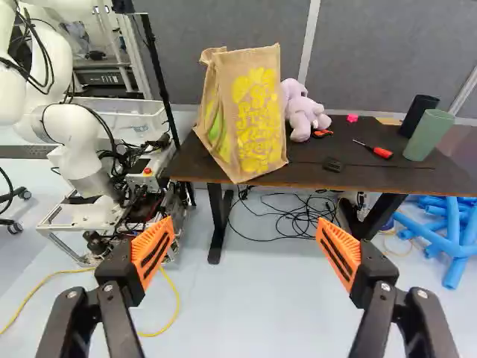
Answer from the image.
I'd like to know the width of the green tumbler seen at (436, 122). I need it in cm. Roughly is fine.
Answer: approximately 8 centimetres
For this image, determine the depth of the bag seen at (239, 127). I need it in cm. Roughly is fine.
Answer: approximately 45 centimetres
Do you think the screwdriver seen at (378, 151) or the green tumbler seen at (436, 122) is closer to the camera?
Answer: the green tumbler
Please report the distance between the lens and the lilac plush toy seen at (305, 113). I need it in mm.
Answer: approximately 717 millimetres
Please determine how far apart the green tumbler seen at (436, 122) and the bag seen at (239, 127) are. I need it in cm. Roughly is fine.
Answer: approximately 62 centimetres
